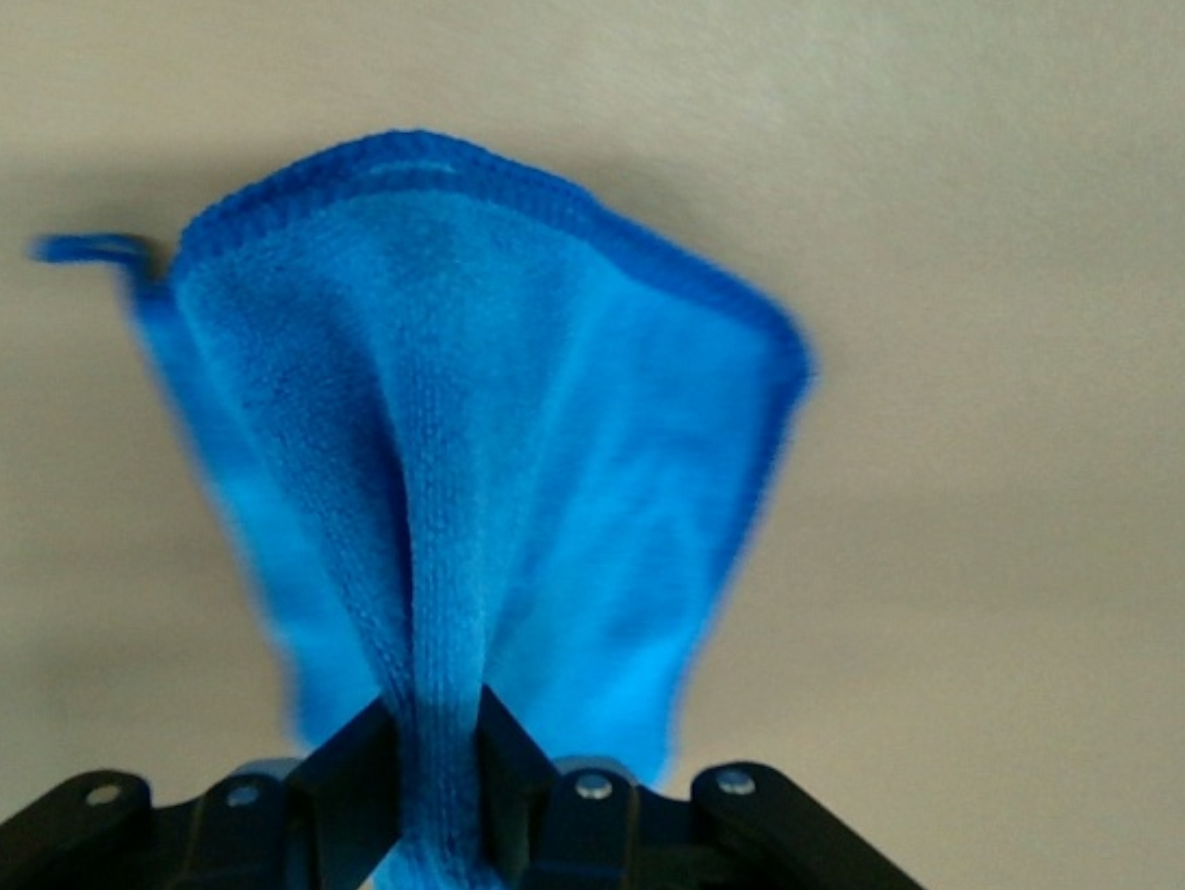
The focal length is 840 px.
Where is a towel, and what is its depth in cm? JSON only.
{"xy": [487, 420], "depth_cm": 14.8}
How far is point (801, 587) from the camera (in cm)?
23.1
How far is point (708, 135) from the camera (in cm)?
19.8
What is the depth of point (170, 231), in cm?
20.9
